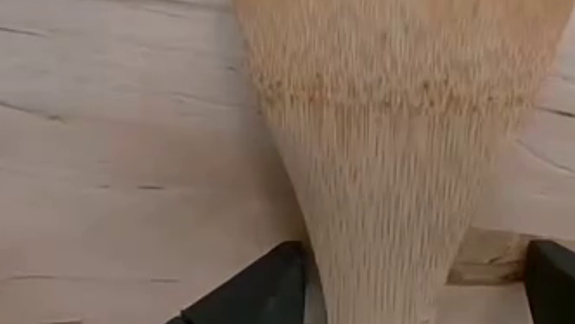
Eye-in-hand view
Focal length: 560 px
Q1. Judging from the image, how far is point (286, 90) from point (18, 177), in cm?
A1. 5.9 cm

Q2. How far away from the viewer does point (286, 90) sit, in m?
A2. 0.093 m

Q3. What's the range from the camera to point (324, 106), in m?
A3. 0.093 m

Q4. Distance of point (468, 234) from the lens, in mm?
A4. 106 mm

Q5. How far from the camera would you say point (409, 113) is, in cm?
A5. 9.1 cm

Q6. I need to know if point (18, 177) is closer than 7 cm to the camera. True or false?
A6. false

